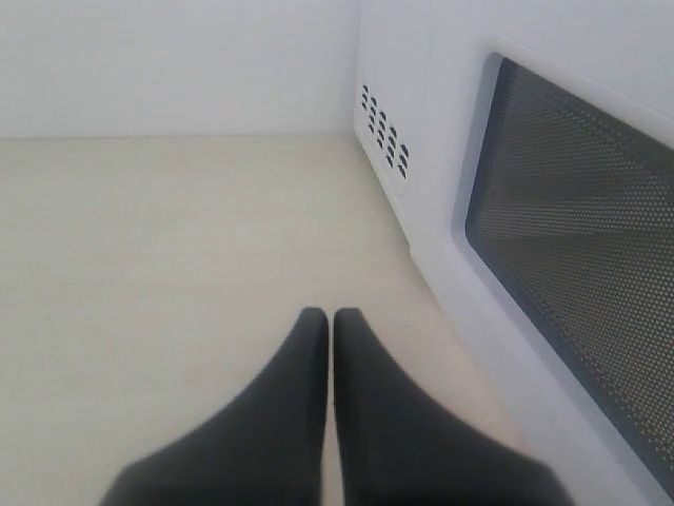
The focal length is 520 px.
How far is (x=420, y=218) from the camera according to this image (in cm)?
42.9

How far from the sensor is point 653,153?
0.197 m

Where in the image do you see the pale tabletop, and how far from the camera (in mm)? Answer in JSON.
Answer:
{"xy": [159, 265], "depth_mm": 435}

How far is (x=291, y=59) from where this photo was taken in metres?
0.611

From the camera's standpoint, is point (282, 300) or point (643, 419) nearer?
point (643, 419)

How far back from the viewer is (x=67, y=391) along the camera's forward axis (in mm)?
326

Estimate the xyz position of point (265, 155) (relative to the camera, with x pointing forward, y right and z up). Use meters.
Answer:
(0.617, -0.082, 0.088)

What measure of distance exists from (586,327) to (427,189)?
186 millimetres

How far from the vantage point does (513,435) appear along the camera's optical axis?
309mm

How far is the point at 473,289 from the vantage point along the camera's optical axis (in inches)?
13.56

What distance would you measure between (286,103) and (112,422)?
434mm

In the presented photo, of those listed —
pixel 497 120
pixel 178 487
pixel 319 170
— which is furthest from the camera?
pixel 319 170

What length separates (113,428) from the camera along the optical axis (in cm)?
30.5

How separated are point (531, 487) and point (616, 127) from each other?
19.8cm

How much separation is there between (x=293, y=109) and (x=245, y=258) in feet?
0.878

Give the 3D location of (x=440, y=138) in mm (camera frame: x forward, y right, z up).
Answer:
(375, 76, 66)

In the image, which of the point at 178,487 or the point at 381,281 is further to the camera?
the point at 381,281

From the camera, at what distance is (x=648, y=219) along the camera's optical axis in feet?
0.669
